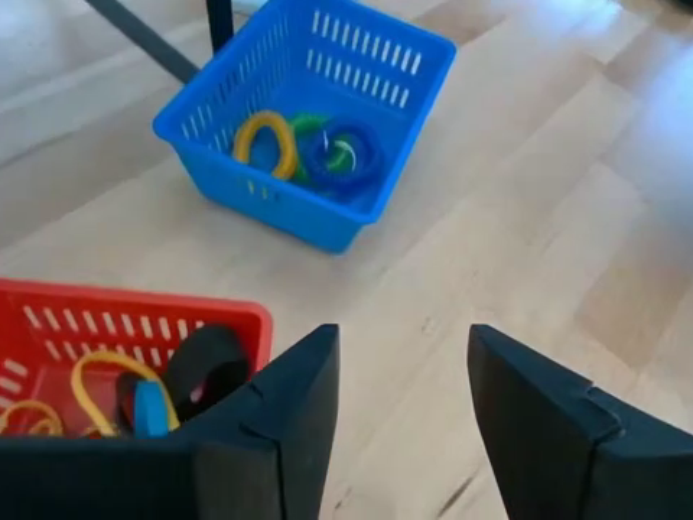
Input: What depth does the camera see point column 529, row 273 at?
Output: Around 27.8 centimeters
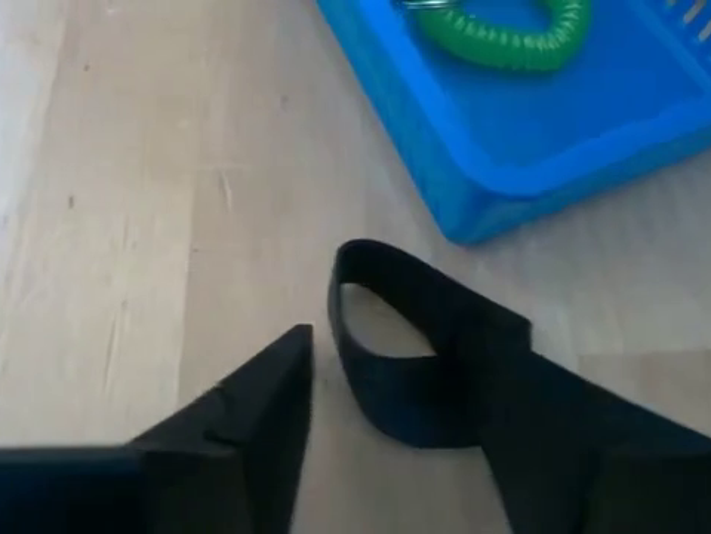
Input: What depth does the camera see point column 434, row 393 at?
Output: Around 9.8 centimeters
